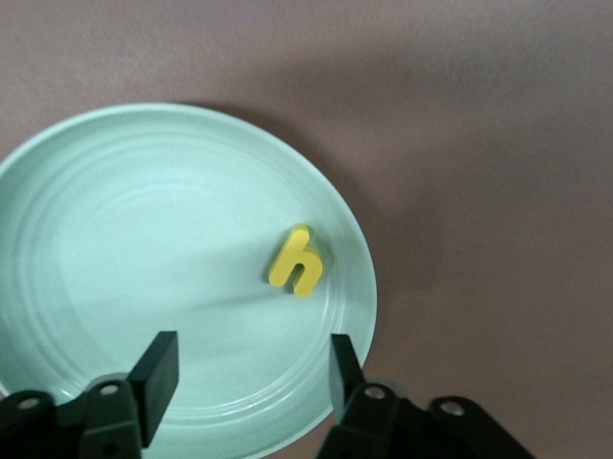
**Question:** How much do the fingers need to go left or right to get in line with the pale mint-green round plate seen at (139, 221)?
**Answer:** To line the gripper up with the pale mint-green round plate, it needs to move 6.0 centimetres left.

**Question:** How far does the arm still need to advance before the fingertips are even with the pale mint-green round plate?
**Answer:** Along where the gripper points, the separation between its tips and the pale mint-green round plate is 4.6 centimetres.

